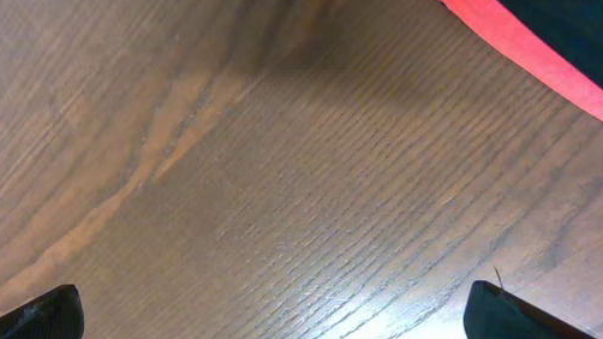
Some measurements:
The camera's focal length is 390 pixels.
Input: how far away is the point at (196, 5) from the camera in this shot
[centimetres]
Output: The camera is 24.3cm from the point at (196, 5).
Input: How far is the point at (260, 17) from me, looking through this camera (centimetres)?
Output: 23.6cm or so.
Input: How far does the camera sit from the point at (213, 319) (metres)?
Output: About 0.247m.
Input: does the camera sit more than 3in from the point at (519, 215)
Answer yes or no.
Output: Yes
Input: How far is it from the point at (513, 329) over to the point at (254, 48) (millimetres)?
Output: Approximately 203mm.
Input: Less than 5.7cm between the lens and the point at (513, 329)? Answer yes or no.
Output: No
